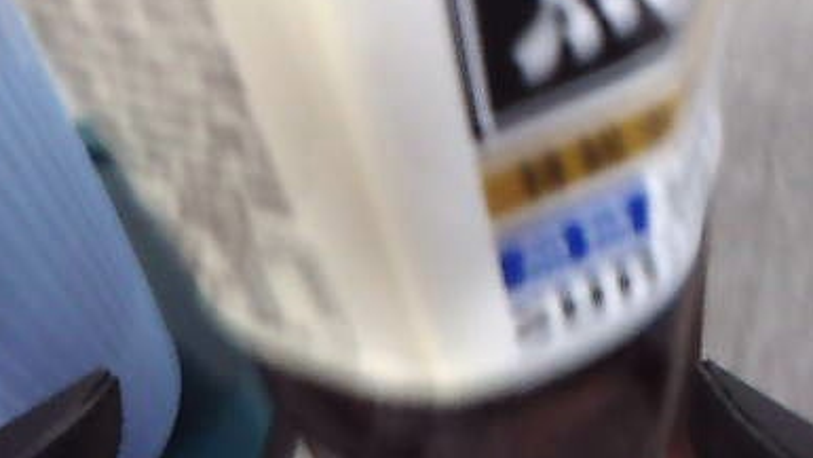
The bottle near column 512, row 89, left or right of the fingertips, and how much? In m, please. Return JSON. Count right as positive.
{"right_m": 0.008}
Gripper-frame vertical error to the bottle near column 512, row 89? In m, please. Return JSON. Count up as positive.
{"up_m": 0.051}
